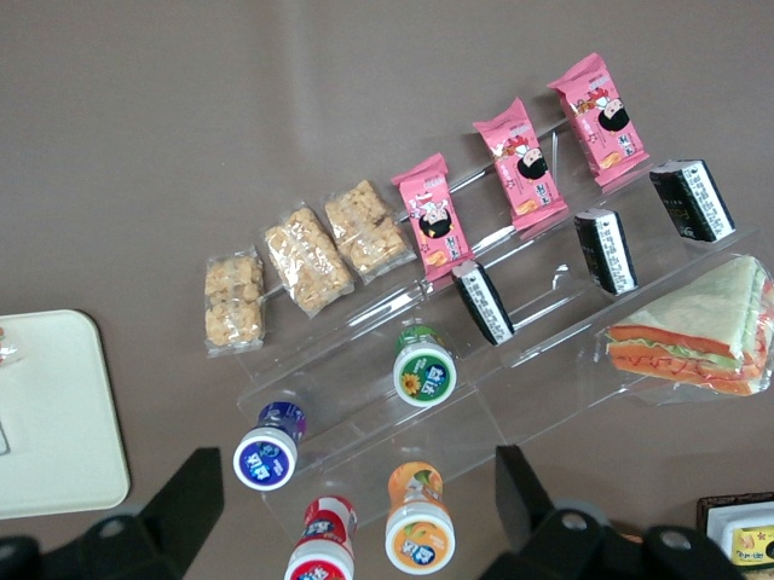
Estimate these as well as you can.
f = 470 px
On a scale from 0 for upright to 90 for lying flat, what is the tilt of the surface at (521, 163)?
Approx. 89 deg
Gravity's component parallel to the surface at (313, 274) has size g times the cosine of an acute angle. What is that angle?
Approx. 66 deg
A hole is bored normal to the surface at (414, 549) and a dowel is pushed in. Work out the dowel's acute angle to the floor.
Approx. 88 deg
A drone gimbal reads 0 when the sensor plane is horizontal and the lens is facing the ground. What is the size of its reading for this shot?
Approx. 10 deg
